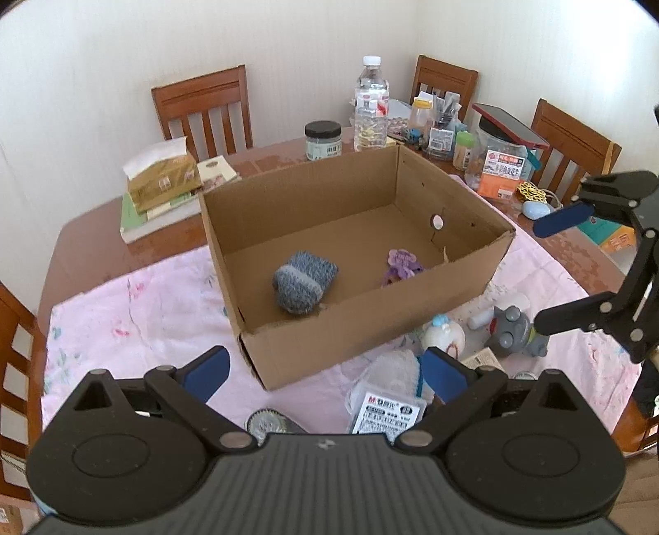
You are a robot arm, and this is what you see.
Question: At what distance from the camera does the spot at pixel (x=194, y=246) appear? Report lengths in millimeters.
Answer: 429 millimeters.

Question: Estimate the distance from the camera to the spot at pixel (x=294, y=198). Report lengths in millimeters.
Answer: 394 millimeters.

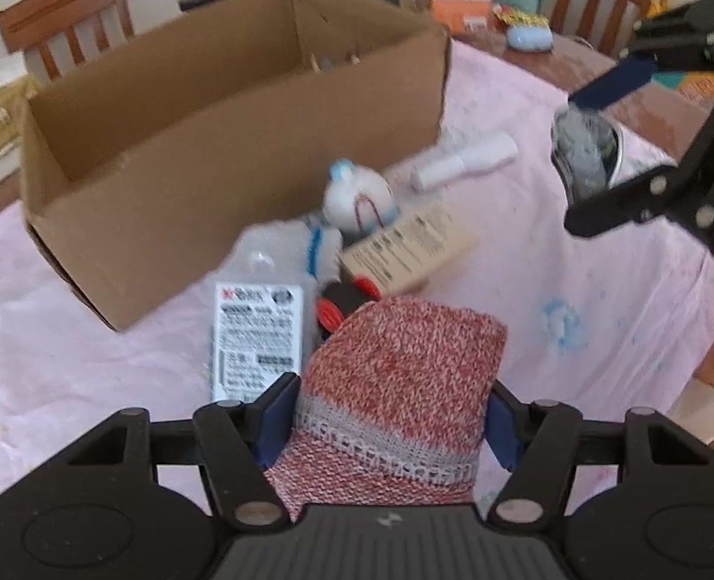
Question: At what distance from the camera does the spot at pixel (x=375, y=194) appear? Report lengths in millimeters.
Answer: 256 millimeters.

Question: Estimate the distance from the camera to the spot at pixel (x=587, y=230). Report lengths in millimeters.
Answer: 162 millimeters.

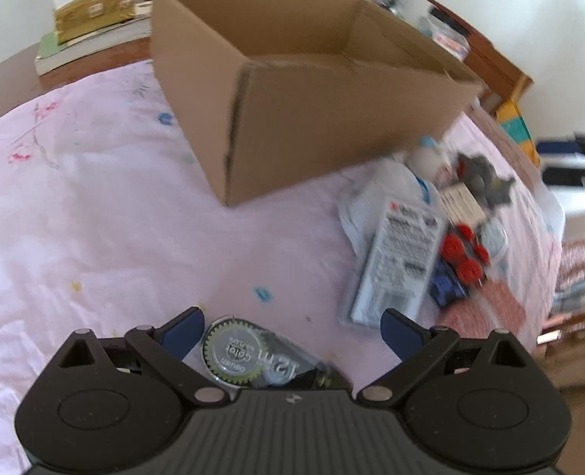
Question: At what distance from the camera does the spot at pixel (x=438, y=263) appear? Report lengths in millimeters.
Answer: 179 millimeters.

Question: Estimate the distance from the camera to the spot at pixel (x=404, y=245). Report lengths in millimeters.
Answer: 164 millimeters.

